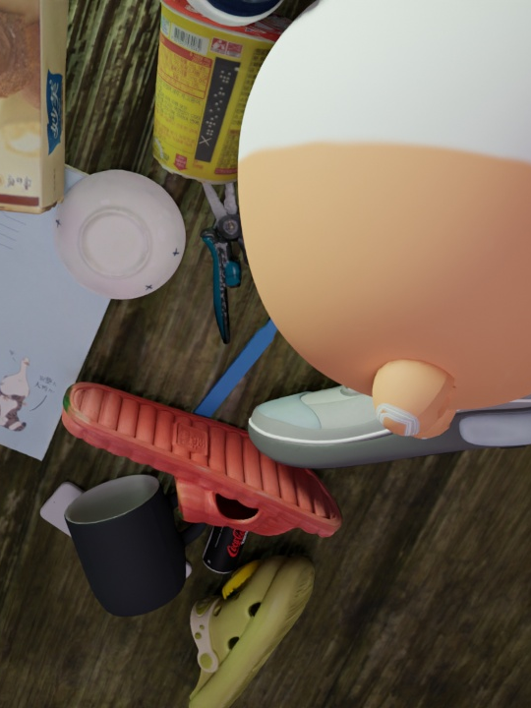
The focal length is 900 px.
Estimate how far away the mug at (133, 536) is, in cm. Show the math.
Edges: (105, 481), (154, 611)
Actual size parallel to the image plane ≈ 12.0 cm
Size in the image = √((154 - 105)² + (611 - 481)²) = 139 px
Distance = focal length · actual size / size in the image = 900 · 12.0 / 139 = 77.7 cm
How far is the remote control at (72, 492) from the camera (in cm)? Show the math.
Edges: (57, 487), (186, 578)
Actual size parallel to the image plane ≈ 14.5 cm
Size in the image = √((186 - 57)² + (578 - 487)²) = 158 px
Distance = focal length · actual size / size in the image = 900 · 14.5 / 158 = 82.6 cm
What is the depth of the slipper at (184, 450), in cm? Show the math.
Edges: (62, 424), (340, 512)
Actual size parallel to the image plane ≈ 24.0 cm
Size in the image = √((340 - 62)² + (512 - 424)²) = 292 px
Distance = focal length · actual size / size in the image = 900 · 24.0 / 292 = 74.0 cm
